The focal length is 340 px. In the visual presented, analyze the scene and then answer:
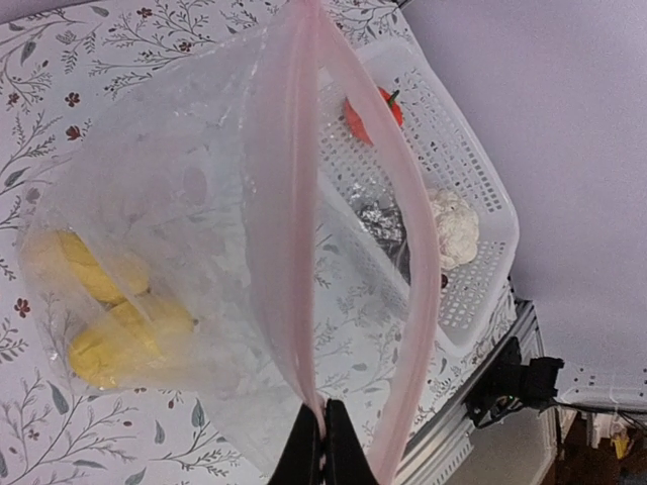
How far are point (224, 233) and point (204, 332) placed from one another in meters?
0.10

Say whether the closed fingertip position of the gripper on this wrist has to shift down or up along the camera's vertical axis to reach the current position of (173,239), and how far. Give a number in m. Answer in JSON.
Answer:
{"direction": "up", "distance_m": 0.050}

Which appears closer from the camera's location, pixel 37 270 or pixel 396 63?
pixel 37 270

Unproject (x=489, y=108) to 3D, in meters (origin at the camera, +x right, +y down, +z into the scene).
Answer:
(0.331, -0.254, 0.588)

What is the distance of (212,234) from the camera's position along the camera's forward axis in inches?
13.61

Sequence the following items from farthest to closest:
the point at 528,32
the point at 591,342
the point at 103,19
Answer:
the point at 591,342, the point at 528,32, the point at 103,19

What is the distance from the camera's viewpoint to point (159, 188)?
1.144 ft

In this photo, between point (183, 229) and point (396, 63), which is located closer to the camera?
point (183, 229)

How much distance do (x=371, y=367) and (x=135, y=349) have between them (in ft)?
0.93

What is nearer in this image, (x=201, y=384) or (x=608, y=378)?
(x=201, y=384)

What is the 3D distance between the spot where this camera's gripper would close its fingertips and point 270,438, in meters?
0.29

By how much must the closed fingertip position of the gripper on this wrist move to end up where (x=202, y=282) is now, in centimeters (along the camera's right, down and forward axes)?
(-12.0, -0.7, 24.0)

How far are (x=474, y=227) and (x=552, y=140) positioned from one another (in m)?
0.28

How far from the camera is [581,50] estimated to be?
15.82 inches

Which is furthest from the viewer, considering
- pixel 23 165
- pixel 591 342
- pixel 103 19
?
pixel 591 342

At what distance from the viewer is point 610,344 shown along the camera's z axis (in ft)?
1.79

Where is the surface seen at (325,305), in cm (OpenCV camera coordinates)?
(0.5, 7.8, 39.7)

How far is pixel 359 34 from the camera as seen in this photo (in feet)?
1.65

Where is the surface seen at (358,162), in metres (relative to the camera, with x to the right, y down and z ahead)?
(0.050, -0.102, 0.452)

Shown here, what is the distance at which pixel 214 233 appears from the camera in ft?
1.14

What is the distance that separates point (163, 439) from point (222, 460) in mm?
69

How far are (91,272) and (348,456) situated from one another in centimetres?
32.8

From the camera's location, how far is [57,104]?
0.26 m

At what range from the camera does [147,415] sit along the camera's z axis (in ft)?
0.90

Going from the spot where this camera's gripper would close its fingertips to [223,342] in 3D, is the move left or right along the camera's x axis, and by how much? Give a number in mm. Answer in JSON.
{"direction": "left", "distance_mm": 99}

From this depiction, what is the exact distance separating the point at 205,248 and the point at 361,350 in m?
0.23

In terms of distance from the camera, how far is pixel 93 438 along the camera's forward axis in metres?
0.24
